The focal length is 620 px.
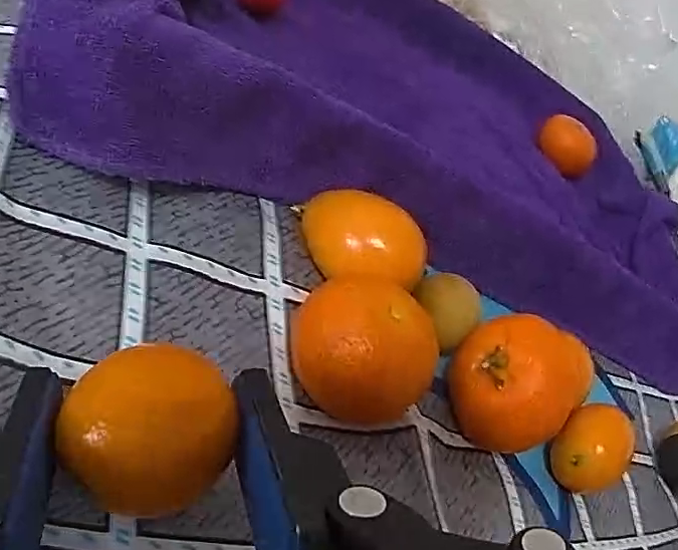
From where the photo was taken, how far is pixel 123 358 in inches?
4.08

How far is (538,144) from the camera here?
14.89 inches

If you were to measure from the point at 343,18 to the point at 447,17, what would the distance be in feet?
0.25

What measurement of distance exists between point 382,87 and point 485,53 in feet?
0.41

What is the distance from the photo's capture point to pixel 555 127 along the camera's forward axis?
1.214 ft

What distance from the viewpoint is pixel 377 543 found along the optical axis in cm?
7.5

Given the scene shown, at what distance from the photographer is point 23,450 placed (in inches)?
3.23

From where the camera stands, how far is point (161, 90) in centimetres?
15.2

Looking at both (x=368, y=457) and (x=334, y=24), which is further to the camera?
(x=334, y=24)

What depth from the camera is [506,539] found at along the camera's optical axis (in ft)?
0.55

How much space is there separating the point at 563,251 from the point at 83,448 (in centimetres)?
19.3

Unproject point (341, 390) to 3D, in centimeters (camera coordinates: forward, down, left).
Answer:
(14.8, 2.8, -0.1)

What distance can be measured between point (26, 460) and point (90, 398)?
0.059 feet

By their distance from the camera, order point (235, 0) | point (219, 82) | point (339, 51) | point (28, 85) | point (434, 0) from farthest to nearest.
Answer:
point (434, 0), point (339, 51), point (235, 0), point (219, 82), point (28, 85)

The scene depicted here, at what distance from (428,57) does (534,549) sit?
0.34m

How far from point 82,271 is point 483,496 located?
5.12 inches

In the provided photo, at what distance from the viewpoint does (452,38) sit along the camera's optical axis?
37.1 cm

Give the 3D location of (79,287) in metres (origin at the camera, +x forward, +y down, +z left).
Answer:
(0.136, 0.003, 0.060)

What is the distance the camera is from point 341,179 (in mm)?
196

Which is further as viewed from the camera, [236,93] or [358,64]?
[358,64]

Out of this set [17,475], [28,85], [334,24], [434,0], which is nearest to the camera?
[17,475]

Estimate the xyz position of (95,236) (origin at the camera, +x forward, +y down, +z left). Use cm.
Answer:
(14.7, -1.0, 6.1)

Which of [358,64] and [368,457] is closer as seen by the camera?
[368,457]
